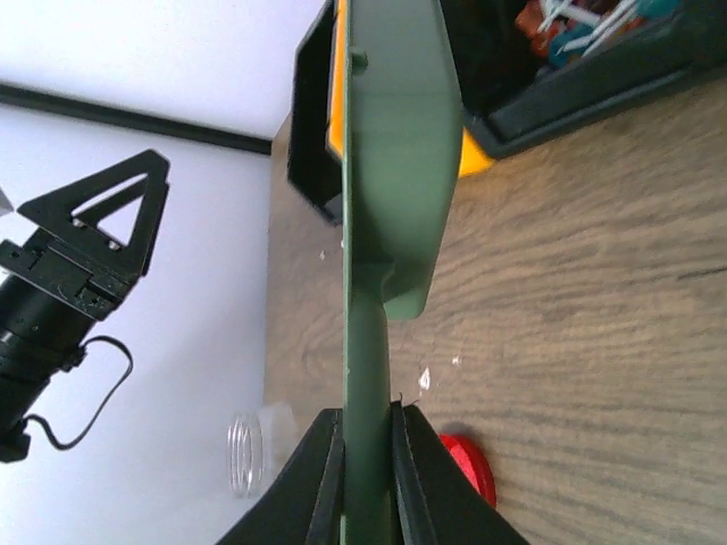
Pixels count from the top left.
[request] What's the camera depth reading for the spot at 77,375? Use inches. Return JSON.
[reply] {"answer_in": 27.4}
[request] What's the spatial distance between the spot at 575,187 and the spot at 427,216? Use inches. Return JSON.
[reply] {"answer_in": 6.6}
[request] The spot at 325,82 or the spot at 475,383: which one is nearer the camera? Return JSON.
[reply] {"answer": "spot at 475,383"}
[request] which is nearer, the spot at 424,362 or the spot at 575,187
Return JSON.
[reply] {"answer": "spot at 575,187"}
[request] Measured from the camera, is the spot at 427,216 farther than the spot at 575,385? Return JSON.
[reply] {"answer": false}
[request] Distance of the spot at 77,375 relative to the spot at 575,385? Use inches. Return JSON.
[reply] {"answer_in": 29.2}
